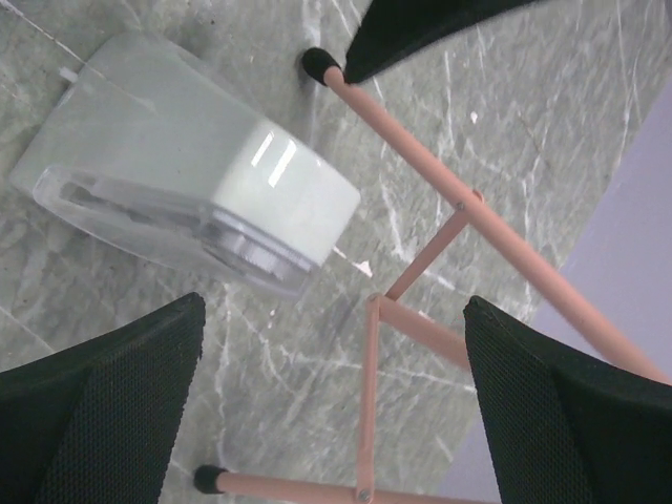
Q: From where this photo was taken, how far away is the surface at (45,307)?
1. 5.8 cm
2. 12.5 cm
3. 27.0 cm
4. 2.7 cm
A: 3. 27.0 cm
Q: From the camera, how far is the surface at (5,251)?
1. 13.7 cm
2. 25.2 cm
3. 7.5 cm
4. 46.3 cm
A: 2. 25.2 cm
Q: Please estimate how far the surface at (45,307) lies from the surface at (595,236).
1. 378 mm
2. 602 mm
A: 2. 602 mm
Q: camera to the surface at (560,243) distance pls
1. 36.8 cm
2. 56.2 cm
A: 2. 56.2 cm
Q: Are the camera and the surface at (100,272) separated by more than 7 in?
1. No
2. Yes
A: 2. Yes
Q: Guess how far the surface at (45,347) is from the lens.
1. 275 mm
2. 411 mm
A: 1. 275 mm
